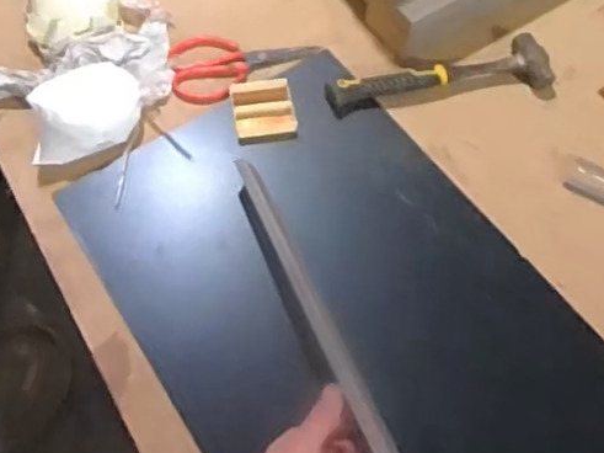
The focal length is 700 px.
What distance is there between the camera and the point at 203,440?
72.0 centimetres

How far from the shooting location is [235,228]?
0.76 metres

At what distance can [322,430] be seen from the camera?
1.874 feet

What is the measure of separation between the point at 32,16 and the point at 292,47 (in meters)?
0.32

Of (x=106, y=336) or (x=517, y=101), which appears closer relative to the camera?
(x=106, y=336)

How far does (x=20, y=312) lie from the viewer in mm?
1525

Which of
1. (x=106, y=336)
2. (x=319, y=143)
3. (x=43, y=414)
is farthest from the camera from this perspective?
(x=43, y=414)

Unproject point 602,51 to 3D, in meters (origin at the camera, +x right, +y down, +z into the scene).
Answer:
(0.378, -0.223, 0.876)

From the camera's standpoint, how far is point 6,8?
86.2cm

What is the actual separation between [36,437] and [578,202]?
47.25 inches

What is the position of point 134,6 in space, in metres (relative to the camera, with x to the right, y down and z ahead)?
(-0.211, -0.275, 0.834)

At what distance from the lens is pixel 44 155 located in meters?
0.75

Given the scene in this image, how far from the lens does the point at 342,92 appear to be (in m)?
0.80

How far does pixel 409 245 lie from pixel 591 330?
0.19 m

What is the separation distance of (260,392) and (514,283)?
28.4 cm

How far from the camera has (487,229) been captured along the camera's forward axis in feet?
2.52

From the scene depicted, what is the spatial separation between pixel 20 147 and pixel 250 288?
29.1 cm

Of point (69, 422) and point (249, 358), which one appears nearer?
point (249, 358)

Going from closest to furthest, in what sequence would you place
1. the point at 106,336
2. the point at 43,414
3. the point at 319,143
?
the point at 106,336 → the point at 319,143 → the point at 43,414

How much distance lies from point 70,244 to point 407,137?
390 millimetres

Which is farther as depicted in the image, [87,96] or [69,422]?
[69,422]

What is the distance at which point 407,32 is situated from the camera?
31.80 inches

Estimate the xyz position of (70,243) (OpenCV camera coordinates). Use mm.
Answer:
(-241, 16, 722)
